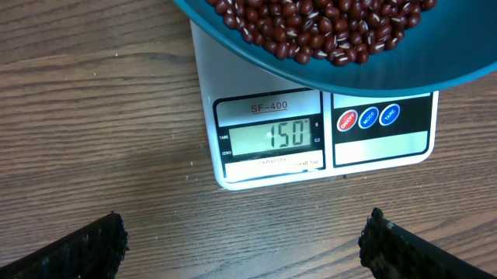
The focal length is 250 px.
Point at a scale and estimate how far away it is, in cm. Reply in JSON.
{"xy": [293, 132], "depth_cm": 16.3}
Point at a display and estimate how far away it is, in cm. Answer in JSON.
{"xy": [269, 136], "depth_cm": 16.2}
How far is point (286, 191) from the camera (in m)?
0.187
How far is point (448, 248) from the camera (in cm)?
20.4
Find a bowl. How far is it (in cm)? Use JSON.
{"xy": [444, 55], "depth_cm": 9.9}
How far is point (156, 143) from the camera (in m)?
0.175
